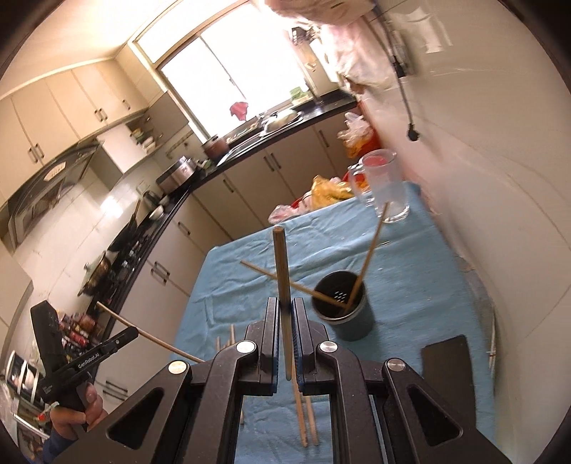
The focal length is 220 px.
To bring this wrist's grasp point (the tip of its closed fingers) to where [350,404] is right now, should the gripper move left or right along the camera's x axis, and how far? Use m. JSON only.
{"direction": "right", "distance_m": 0.018}

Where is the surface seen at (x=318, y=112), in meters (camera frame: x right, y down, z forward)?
(0.248, -0.891, 1.247)

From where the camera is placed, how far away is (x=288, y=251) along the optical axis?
1.887 feet

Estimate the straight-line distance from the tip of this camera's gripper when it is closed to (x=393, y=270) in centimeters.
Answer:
32.9

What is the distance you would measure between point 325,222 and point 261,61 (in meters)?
1.760

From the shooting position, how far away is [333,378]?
0.209 ft

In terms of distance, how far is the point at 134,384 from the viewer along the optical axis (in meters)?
0.779

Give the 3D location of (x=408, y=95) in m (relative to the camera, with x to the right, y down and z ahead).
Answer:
(0.345, -0.411, 0.414)

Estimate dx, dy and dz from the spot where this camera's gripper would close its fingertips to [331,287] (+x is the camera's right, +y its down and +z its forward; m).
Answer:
(0.078, 0.028, 0.206)

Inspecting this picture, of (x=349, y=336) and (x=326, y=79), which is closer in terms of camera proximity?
(x=349, y=336)

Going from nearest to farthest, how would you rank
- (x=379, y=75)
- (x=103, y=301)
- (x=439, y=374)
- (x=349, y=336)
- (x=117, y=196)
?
(x=439, y=374)
(x=349, y=336)
(x=379, y=75)
(x=103, y=301)
(x=117, y=196)

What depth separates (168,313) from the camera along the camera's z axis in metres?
1.175

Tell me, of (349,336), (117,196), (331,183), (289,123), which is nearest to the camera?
(349,336)

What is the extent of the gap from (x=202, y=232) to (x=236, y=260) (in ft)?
3.768

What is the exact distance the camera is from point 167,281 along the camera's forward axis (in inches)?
49.11

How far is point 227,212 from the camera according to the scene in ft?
5.926

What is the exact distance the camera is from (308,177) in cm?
152.4

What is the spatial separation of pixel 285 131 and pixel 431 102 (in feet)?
3.660

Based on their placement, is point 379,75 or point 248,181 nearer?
point 379,75

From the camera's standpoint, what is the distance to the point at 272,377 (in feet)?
0.219

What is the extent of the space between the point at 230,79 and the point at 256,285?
1901mm

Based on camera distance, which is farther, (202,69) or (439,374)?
(202,69)

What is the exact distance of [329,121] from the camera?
3.991ft

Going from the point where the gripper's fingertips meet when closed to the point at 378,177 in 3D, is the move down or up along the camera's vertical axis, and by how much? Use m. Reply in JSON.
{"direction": "up", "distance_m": 0.176}

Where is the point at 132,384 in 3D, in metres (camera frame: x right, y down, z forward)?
(-0.769, 0.712, 0.764)

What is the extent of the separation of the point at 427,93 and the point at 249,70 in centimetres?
176.5

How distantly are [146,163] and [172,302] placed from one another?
1603mm
